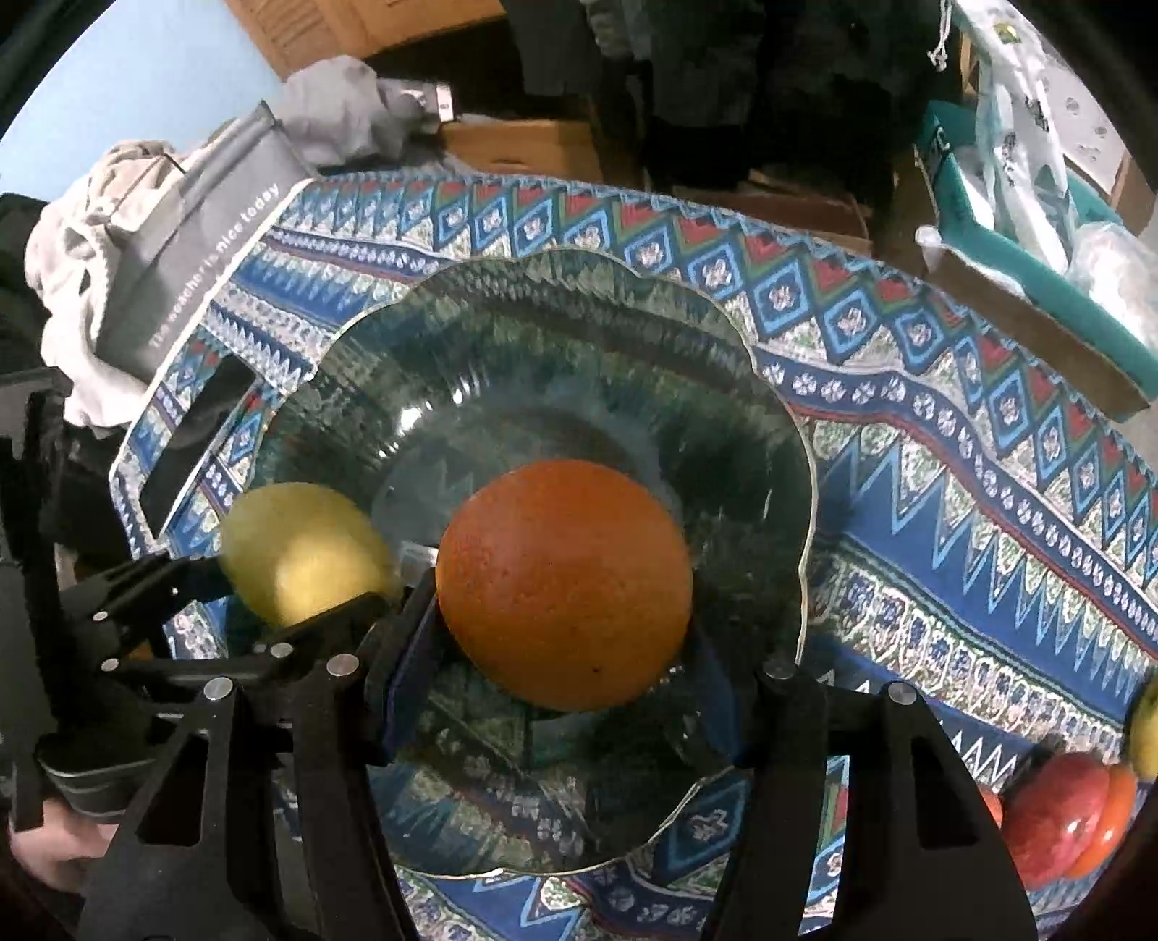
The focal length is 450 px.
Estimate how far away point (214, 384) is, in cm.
28.8
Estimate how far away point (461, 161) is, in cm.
69.6
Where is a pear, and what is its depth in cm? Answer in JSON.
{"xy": [299, 550], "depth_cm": 13.5}
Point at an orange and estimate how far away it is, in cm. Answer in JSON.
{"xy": [564, 570], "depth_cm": 8.7}
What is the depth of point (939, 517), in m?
0.120
